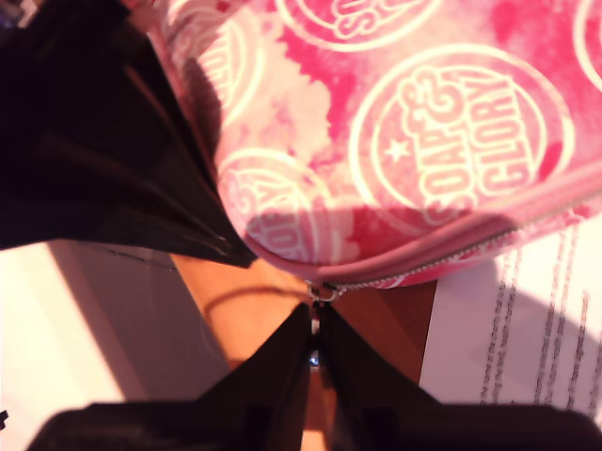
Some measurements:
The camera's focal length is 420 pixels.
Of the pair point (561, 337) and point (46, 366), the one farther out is point (46, 366).
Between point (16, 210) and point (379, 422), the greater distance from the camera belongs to point (16, 210).
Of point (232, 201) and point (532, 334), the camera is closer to point (232, 201).
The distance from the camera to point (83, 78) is 10.0 cm.
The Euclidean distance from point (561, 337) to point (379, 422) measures 15.8 cm.
